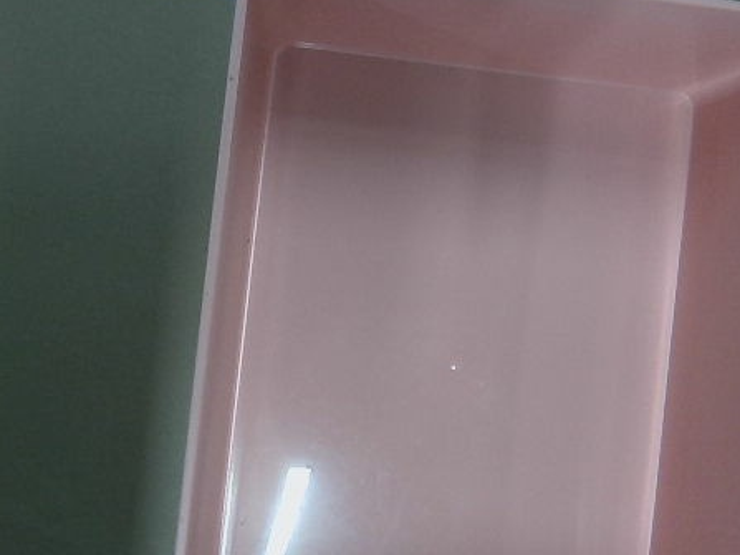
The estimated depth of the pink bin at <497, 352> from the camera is 15.6 in.
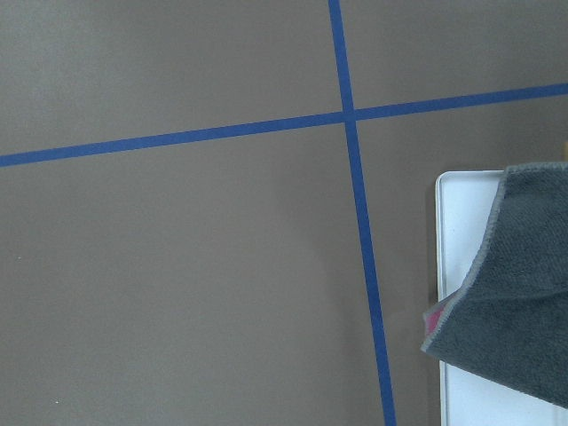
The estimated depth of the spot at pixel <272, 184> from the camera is 14.5 in.
